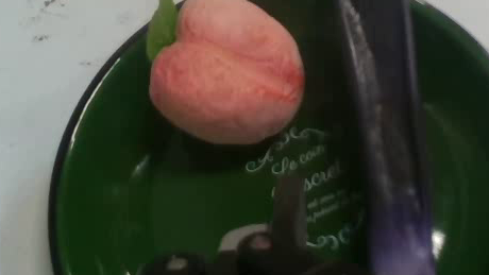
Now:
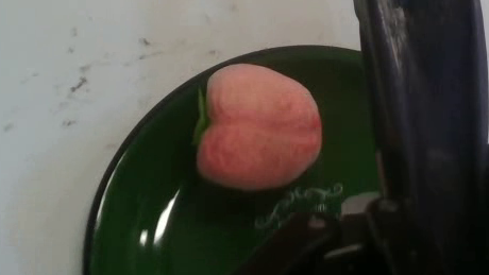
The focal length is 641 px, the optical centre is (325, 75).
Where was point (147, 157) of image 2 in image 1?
[122, 72]
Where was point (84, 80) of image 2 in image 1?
out of view
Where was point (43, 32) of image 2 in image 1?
out of view
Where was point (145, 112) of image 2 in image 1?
[124, 29]
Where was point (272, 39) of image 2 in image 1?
out of view
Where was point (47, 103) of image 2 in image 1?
[18, 17]
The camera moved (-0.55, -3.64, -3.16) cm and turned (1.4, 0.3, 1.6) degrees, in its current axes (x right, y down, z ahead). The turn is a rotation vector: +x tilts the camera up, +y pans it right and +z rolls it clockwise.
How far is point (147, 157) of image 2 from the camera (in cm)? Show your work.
In image 1: (122, 72)
Lens distortion: small
Corrected for the turn = (122, 72) rotated by (-1.4, -0.3, -1.6) degrees = (118, 93)
Parallax in y = 93 - 157 = -64 px
Pixels from centre = 93 - 75 = 18 px
Depth = (focal length · move down - pixels from centre · move ahead) / parallax = (641 · (-3.64) - 18 · (-3.16)) / (-64) = (-2333.24 - (-56.88)) / (-64) = -2276.36 / (-64) = 35.6 cm
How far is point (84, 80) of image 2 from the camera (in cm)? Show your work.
In image 1: out of view, so can't triangulate
Depth by eye ≈ 40.6 cm
